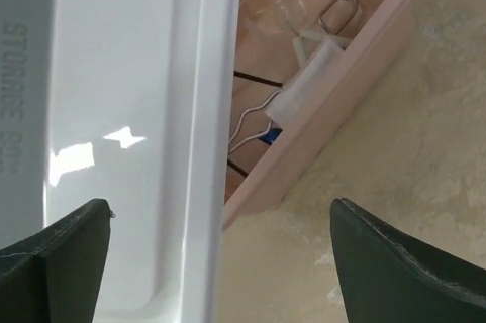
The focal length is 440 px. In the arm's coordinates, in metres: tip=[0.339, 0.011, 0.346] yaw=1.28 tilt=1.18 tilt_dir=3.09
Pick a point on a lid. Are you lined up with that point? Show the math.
Lid: at (12, 43)
Spot straight below the gripper: (393, 241)
Gap right in the picture ≈ -0.109 m
Gap up in the picture ≈ 0.084 m
Picture right, in the arm's axes = (cos(yaw), sin(yaw)) = (cos(1.28), sin(1.28)) = (0.287, 0.958)
Picture up, in the arm's axes = (-sin(yaw), cos(yaw)) = (-0.958, 0.287)
Move = gap right × picture right + gap up × picture up = -0.109 × (0.287, 0.958) + 0.084 × (-0.958, 0.287) = (-0.112, -0.080) m
Target = tip + move = (0.339, 0.011) + (-0.112, -0.080) = (0.227, -0.069) m
Distance to move = √((-0.112)² + (-0.080)²) = 0.138 m
Lined up (within 0.02 m)? 0.138 ≥ 0.02, so no
